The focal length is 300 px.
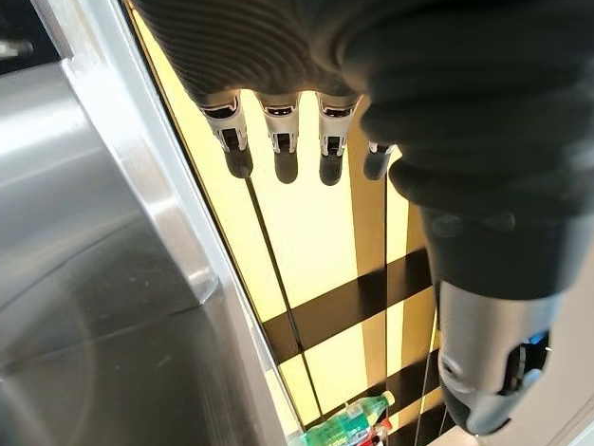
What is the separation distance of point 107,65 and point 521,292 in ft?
1.053

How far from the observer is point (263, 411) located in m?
0.235

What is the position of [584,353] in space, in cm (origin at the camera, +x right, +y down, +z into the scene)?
(77.2, 35.0, 75.8)

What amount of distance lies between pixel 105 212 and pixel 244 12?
0.868ft

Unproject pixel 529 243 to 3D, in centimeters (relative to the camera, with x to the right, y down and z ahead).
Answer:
(4.8, 0.4, 6.0)

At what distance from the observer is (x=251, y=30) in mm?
72

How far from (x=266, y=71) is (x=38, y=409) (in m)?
0.372

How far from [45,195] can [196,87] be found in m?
0.243

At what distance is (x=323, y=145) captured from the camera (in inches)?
6.61

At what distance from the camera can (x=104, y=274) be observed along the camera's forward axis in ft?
0.987

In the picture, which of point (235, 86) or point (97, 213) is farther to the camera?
point (97, 213)

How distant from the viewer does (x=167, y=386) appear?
0.270m

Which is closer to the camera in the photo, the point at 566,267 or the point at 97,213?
the point at 566,267

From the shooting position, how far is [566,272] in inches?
2.43

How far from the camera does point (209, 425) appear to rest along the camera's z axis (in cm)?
23.5

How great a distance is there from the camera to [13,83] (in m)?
0.224

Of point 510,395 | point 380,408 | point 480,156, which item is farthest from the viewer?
point 380,408

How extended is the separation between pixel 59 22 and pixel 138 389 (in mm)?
309

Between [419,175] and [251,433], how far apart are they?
243mm

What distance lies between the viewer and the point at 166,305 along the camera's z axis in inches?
13.34

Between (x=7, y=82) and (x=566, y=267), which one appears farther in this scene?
(x=7, y=82)

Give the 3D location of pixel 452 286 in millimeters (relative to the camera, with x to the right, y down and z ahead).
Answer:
(40, 16, 75)

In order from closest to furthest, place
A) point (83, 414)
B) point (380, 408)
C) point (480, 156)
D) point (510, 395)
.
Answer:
point (480, 156) < point (510, 395) < point (83, 414) < point (380, 408)
